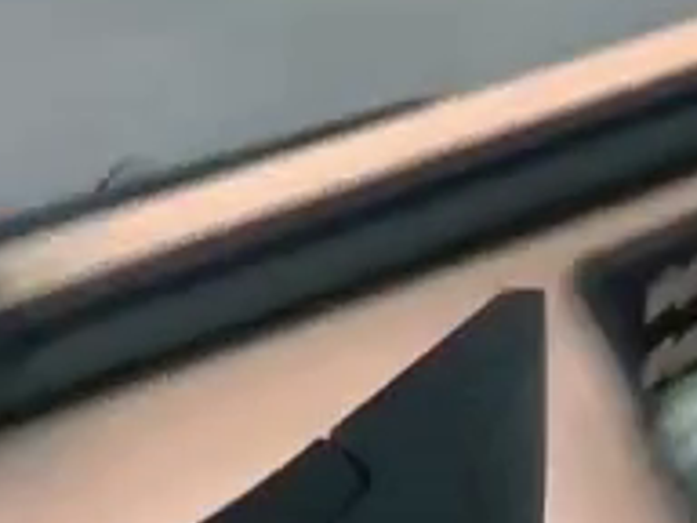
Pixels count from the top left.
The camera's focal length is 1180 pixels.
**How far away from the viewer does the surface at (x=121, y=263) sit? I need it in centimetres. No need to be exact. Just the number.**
27

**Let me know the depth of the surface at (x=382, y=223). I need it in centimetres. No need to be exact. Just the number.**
26

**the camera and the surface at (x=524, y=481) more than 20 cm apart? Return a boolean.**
false

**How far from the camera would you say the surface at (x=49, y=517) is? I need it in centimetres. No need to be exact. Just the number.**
26

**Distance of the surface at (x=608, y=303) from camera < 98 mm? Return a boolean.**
false

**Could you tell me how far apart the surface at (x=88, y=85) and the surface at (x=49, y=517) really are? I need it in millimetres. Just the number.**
1229

